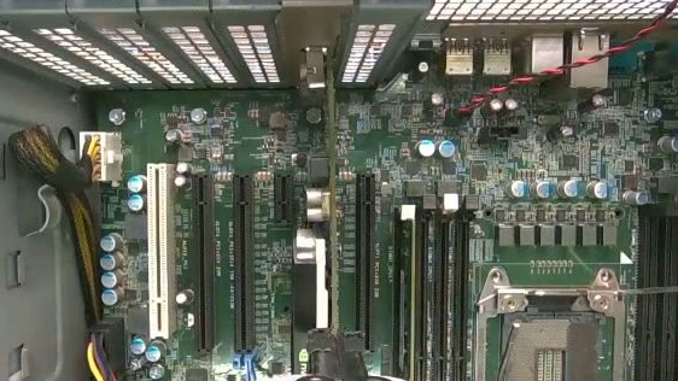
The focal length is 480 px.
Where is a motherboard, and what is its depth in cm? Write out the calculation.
Position in the image: (473, 239)
Opposite edges: (104, 255), (644, 255)
Size in pixels = 644 − 104 = 540 px
True size ≈ 27.3 cm
Distance from the camera = focal length × true size ÷ size in pixels = 480 × 27.3 ÷ 540 = 24.3 cm
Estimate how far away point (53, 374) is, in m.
0.213
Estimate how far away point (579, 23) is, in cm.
20.2
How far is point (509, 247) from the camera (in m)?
0.240
